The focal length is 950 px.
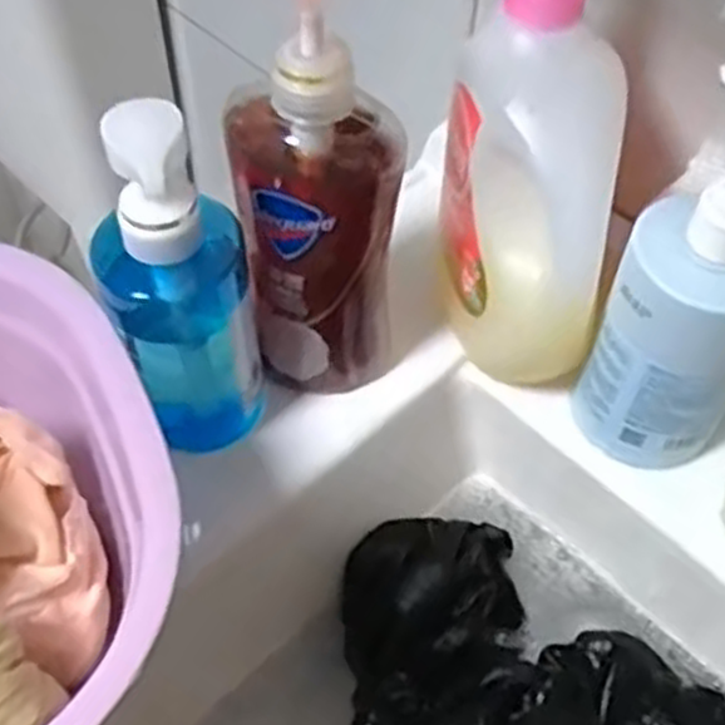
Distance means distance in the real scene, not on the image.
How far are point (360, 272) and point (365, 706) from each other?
231 millimetres

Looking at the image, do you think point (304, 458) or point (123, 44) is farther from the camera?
point (123, 44)

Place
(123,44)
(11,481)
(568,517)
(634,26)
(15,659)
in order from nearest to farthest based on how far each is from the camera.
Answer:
(15,659)
(11,481)
(634,26)
(568,517)
(123,44)

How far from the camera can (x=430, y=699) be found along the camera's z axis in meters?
0.506

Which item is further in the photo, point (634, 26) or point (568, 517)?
point (568, 517)

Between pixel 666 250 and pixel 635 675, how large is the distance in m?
0.218

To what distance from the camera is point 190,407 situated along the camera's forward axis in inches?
20.20

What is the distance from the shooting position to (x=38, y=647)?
15.34 inches

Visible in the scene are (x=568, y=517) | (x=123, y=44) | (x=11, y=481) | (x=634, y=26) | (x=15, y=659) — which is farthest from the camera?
(x=123, y=44)

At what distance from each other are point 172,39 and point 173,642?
54.7 centimetres

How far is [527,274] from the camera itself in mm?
463

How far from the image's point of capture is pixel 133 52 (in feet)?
2.696

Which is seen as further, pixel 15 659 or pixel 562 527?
pixel 562 527

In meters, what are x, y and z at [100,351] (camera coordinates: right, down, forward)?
(-0.113, -0.005, 0.412)

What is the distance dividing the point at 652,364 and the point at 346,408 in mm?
161

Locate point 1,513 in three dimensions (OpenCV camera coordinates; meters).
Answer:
(-0.152, 0.064, 0.399)

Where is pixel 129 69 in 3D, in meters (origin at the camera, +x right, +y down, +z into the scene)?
(-0.202, -0.254, 0.831)

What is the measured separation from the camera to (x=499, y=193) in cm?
45.3

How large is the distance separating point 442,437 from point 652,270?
0.179 m

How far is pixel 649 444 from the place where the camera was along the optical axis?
49.0 cm

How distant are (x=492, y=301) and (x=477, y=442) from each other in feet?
0.369

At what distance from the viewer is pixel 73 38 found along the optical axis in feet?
2.588

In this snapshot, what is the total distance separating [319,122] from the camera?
409 mm
